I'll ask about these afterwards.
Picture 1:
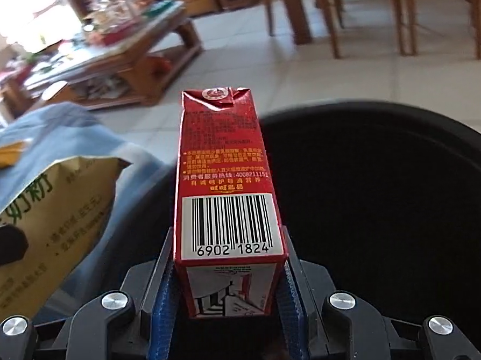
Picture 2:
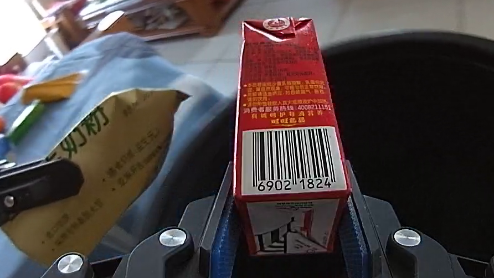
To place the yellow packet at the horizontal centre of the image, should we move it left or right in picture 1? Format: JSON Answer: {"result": "right"}
